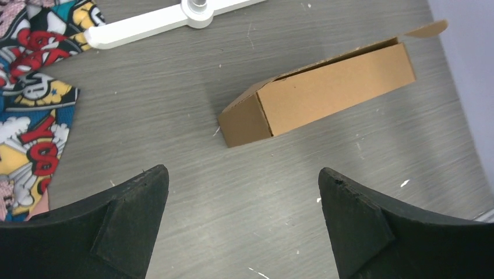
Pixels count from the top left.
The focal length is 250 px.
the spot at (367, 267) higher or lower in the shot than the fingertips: lower
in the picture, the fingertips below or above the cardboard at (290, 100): below
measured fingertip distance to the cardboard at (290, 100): 0.170 metres
